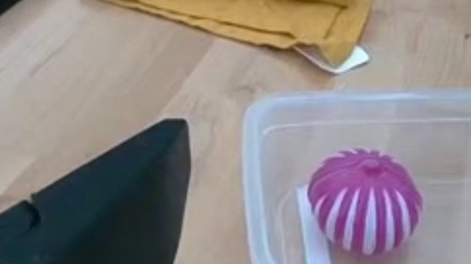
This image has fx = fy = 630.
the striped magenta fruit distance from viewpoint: 0.304 m.
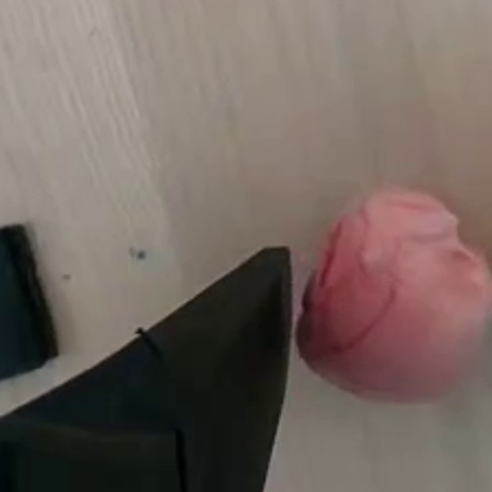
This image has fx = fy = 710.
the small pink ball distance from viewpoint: 0.096 m.
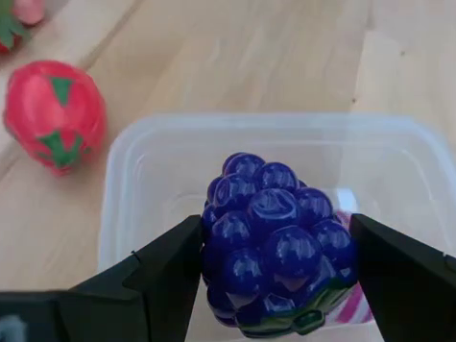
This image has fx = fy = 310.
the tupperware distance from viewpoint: 0.132 m.
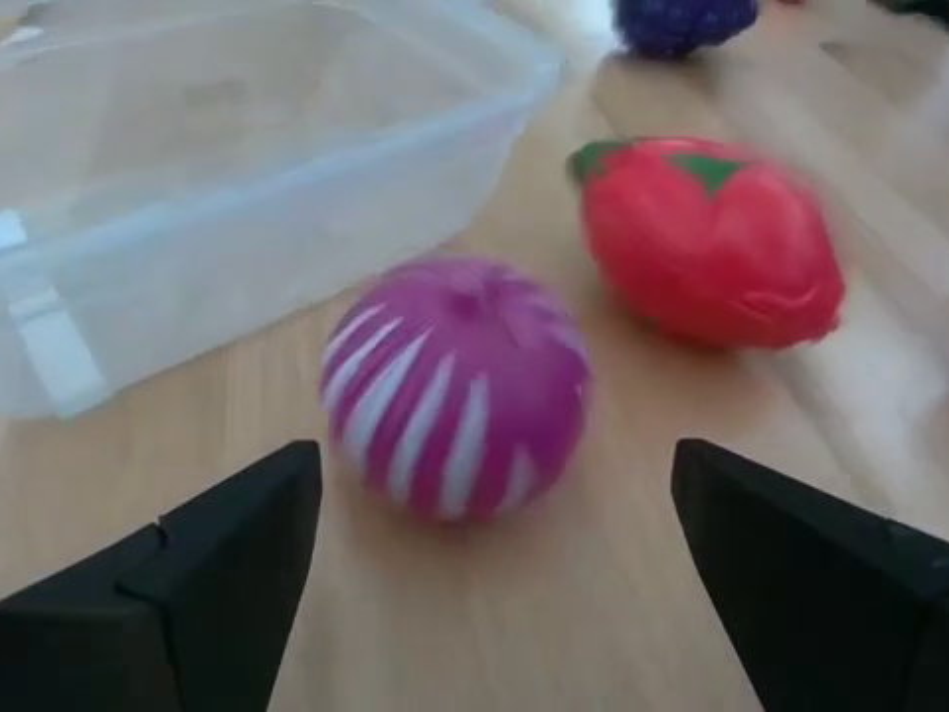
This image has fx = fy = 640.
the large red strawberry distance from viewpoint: 0.143 m.
